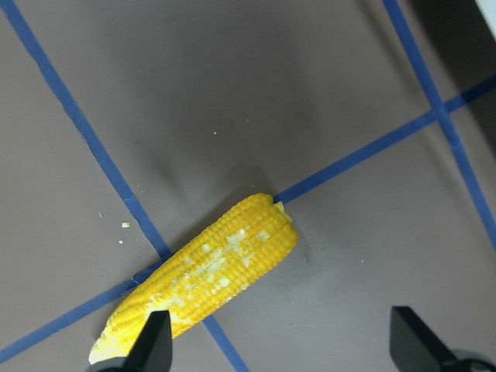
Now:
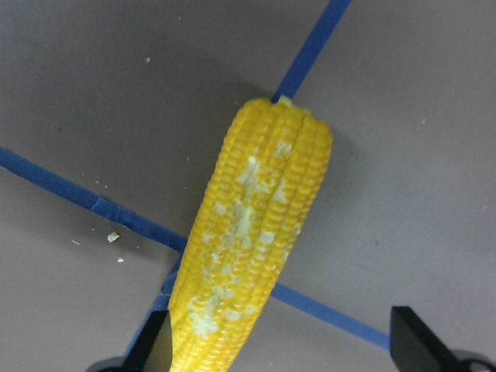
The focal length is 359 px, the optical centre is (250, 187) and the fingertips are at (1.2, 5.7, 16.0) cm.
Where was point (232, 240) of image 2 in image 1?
[203, 271]
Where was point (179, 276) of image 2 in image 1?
[155, 274]
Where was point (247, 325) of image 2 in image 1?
[179, 330]
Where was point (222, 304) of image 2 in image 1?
[173, 308]
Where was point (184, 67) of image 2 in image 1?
[233, 149]
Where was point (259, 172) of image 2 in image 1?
[241, 241]
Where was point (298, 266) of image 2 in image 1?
[232, 312]
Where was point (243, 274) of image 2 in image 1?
[197, 296]
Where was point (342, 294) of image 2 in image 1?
[249, 346]
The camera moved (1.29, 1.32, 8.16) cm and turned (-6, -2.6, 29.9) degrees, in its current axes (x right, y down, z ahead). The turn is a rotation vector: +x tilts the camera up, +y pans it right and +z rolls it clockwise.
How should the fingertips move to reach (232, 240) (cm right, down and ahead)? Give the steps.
In image 1: (203, 271)
Lens distortion: small
Without the rotation = (203, 271) rotated by (6, 2.6, -29.9) degrees = (257, 241)
Shift in x = 257 − 232 = 25 px
Pixels from centre = 257 − 250 = 7 px
Depth = (focal length × move right − pixels from centre × move ahead) / shift = (359 × 1.29 − 7 × 8.16) / 25 = (463.11 − 57.12) / 25 = 405.99 / 25 = 16.2 cm
Right of the camera = (x − centre x) × depth / focal length = (232 − 250) × 16.2 / 359 = -0.8 cm
Down from the camera = (y − centre y) × depth / focal length = (240 − 187) × 16.2 / 359 = 2.4 cm
From the fingertips = (right, down, depth) − fingertips = (-0.8, 2.4, 16.2) − (1.2, 5.7, 16.0) = (-2.0, -3.3, 0.2) cm
If I closed now, would that point be between the fingertips? no
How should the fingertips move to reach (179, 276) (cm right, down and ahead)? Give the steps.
In image 1: (155, 274)
Lens distortion: small
Without the rotation = (155, 274) rotated by (6, 2.6, -29.9) degrees = (218, 266)
Shift in x = 218 − 179 = 39 px
Pixels from centre = 218 − 250 = -32 px
Depth = (focal length × move right − pixels from centre × move ahead) / shift = (359 × 1.29 − (-32) × 8.16) / 39 = (463.11 − (-261.12)) / 39 = 724.23 / 39 = 18.6 cm
Right of the camera = (x − centre x) × depth / focal length = (179 − 250) × 18.6 / 359 = -3.7 cm
Down from the camera = (y − centre y) × depth / focal length = (276 − 187) × 18.6 / 359 = 4.6 cm
From the fingertips = (right, down, depth) − fingertips = (-3.7, 4.6, 18.6) − (1.2, 5.7, 16.0) = (-4.9, -1.1, 2.6) cm
If I closed now, would that point be between the fingertips? no
